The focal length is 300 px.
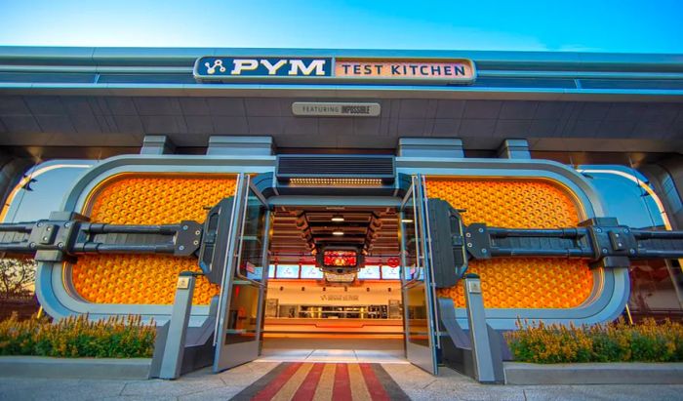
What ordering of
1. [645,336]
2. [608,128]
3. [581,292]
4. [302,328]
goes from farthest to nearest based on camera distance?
1. [302,328]
2. [608,128]
3. [581,292]
4. [645,336]

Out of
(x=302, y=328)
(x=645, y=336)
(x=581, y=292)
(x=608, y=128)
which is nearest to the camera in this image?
(x=645, y=336)

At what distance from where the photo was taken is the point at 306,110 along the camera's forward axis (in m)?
6.11

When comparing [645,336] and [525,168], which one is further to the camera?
[525,168]

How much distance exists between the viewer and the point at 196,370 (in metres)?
3.48

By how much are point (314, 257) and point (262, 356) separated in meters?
8.57

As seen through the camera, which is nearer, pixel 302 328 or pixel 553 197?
pixel 553 197

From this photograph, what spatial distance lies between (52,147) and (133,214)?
3337 millimetres

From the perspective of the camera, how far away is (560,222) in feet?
18.9

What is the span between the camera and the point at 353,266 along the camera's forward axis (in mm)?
11289

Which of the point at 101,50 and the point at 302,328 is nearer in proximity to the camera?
the point at 101,50

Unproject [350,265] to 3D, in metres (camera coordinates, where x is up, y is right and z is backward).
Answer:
(-2.47, 0.35, -11.27)

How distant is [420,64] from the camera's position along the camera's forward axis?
6.09 meters

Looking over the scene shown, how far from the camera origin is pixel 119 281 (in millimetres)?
5285

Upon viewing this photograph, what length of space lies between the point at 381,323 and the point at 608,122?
1126 centimetres

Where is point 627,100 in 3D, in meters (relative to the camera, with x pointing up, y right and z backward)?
(1.97, 5.61, -5.85)

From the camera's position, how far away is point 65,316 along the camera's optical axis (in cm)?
480

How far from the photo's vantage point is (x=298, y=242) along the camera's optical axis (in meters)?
12.7

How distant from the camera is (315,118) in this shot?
20.6 feet

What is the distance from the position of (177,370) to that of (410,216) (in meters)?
3.74

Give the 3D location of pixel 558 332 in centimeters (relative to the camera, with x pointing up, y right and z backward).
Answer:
(-155, 256, -352)

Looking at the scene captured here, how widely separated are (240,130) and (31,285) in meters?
4.95

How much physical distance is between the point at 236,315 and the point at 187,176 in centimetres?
326
